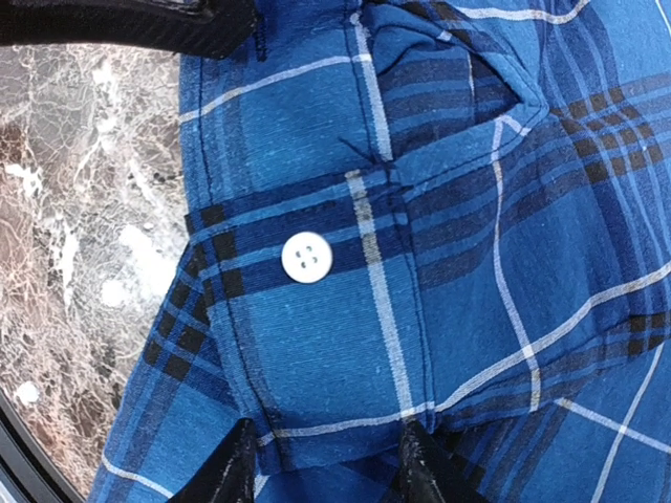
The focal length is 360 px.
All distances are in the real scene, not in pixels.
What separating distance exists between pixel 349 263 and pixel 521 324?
0.056 metres

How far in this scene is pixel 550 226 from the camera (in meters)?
0.096

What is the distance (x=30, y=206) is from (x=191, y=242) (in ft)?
0.293

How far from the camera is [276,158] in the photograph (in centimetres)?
9.0

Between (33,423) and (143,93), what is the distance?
15.0 cm

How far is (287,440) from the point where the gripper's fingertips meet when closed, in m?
0.012

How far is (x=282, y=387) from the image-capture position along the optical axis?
0.092 metres

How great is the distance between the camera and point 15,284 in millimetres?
113

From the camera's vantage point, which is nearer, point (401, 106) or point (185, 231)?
point (401, 106)

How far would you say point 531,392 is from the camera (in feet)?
0.300

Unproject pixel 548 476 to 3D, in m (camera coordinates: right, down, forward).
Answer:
(0.080, 0.081, 0.095)

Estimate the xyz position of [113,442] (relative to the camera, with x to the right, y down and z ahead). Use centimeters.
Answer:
(-7.2, 6.4, 9.5)

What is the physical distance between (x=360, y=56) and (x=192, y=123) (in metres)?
0.051

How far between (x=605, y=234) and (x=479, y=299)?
5.2 cm

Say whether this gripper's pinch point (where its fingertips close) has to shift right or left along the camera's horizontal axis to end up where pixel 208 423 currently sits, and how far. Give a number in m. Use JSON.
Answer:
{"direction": "left", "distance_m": 0.036}

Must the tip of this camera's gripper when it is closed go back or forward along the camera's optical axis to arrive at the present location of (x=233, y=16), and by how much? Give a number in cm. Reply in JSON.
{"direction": "back", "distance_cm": 2.1}

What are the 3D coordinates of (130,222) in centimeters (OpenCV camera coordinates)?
(-6.8, -1.0, 11.1)

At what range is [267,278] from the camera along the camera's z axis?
0.091 meters

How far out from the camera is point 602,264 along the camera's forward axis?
93 mm

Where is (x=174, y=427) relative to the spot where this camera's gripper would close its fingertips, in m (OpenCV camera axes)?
(-0.048, 0.003, 0.003)

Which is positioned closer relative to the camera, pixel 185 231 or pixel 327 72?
pixel 327 72

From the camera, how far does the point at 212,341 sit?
0.097 m

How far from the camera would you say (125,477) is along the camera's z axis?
0.093 metres

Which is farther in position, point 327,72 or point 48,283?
point 48,283
